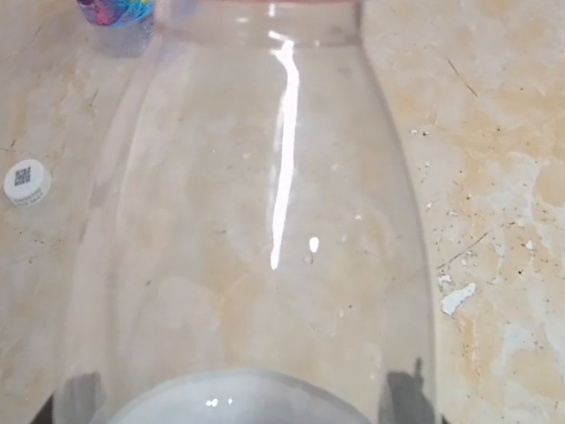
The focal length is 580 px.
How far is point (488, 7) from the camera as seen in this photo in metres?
0.404

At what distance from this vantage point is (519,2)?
40.3cm

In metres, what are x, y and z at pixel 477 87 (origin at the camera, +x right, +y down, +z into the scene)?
(0.123, -0.077, 0.376)

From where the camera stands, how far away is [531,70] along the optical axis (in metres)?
0.375

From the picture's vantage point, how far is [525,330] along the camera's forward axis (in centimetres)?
30.9

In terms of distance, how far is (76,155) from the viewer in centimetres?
39.9

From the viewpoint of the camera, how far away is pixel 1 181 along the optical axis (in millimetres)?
398

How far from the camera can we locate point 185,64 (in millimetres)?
63

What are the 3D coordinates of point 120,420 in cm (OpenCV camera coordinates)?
(-1.9, 2.1, 7.0)

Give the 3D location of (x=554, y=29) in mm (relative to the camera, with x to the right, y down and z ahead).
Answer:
(179, -115, 388)

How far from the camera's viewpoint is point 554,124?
35.6 cm

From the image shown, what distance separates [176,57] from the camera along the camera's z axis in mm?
64
